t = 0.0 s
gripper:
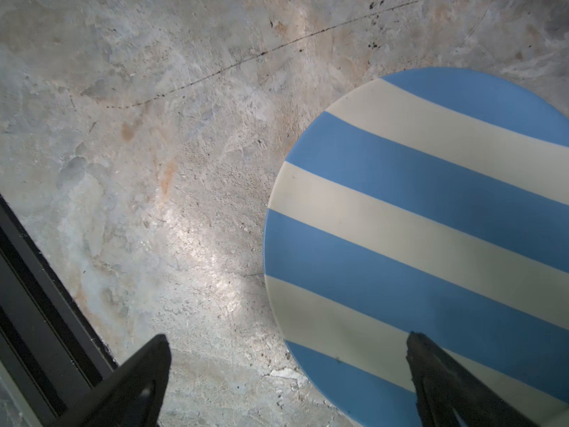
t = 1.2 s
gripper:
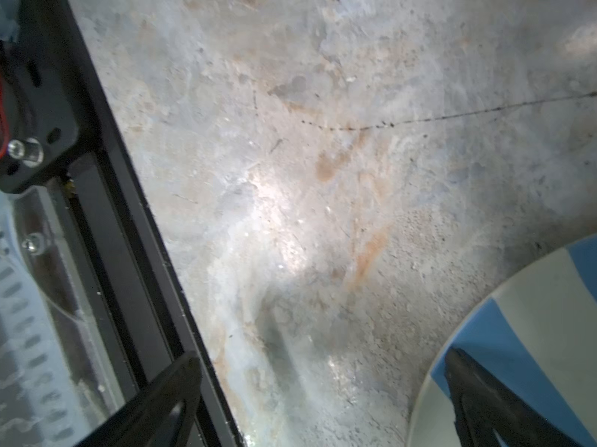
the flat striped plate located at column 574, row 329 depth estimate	8cm.
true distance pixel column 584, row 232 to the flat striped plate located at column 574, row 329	3cm.
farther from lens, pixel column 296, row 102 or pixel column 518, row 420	Pixel column 296, row 102.
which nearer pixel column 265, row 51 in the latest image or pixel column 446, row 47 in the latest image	Pixel column 446, row 47 in the latest image.
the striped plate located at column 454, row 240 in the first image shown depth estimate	15cm.
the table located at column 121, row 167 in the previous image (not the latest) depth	16cm.
